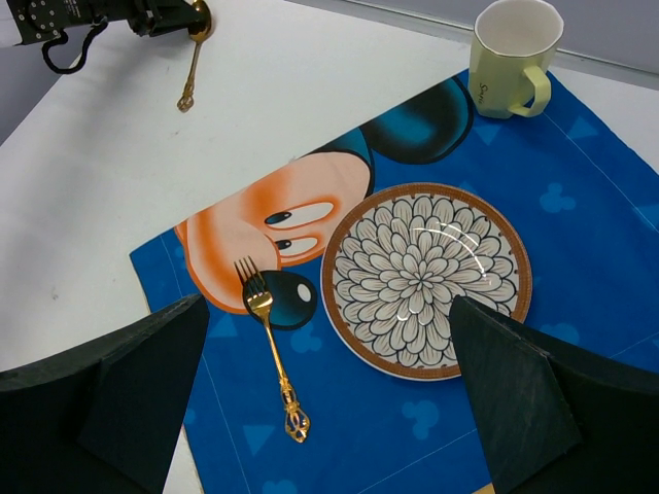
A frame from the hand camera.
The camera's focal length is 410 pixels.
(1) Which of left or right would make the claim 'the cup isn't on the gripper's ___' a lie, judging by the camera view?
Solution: right
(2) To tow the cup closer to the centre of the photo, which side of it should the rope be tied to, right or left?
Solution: left
